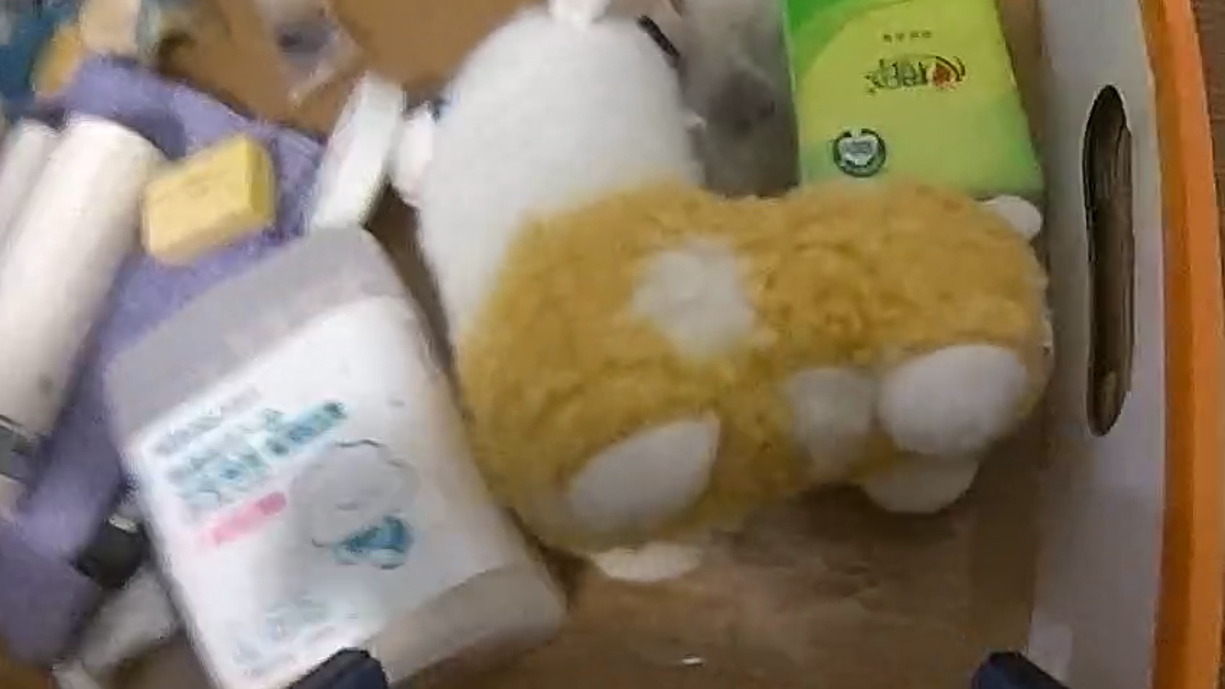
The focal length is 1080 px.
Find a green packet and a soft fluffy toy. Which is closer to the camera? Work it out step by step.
Green packet: pixel (894, 49), depth ≈ 21.9 cm
Soft fluffy toy: pixel (669, 356), depth ≈ 16.5 cm
Depths: 16.5 < 21.9
Answer: soft fluffy toy
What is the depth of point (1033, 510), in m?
0.207
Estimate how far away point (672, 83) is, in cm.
20.5
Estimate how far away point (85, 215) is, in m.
0.227
